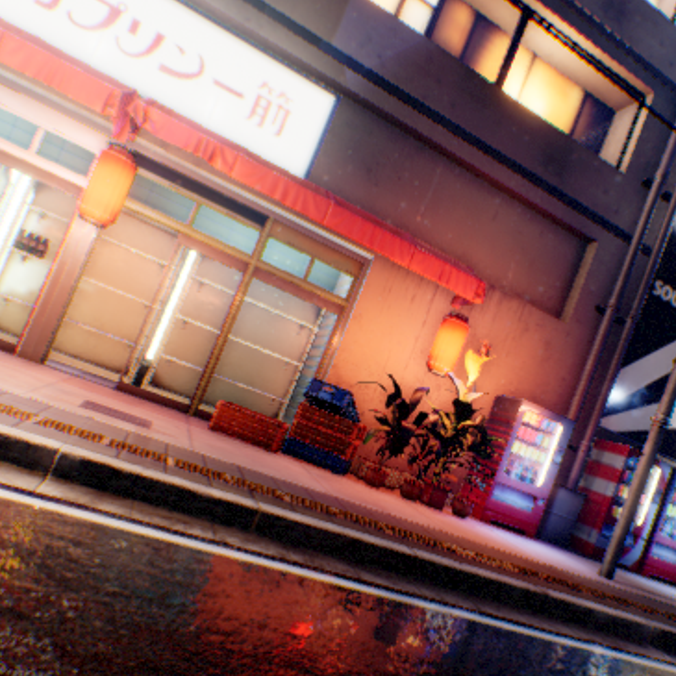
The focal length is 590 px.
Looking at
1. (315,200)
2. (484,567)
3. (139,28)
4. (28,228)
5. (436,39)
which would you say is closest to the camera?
(484,567)

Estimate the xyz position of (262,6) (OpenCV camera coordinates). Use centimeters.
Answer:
(-98, -460, 909)

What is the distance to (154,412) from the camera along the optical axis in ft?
25.6

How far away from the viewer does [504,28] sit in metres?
11.1

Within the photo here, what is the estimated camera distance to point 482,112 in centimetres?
993

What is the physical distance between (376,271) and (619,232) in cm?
481

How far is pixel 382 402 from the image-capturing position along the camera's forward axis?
9.46 meters

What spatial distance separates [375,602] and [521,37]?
9.90m

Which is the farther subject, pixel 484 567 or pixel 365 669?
pixel 484 567

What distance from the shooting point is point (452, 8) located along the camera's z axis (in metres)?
10.9

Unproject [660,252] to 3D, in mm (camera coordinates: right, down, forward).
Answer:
(5956, -1554, 10408)

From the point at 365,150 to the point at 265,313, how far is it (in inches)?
129

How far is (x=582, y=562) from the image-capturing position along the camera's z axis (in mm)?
8577

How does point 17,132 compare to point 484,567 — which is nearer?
point 484,567

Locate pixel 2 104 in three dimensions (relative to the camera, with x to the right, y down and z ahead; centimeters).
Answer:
(-413, -287, 847)

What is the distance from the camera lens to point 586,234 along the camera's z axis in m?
10.4

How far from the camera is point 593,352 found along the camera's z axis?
10092mm

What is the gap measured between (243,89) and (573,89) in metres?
6.47

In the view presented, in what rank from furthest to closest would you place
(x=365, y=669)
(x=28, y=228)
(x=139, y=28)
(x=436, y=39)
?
(x=436, y=39) → (x=28, y=228) → (x=139, y=28) → (x=365, y=669)

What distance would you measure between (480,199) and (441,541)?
21.2 feet

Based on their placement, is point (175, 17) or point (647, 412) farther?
point (647, 412)

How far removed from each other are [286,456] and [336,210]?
11.2 ft

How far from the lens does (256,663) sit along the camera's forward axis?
2.45 meters
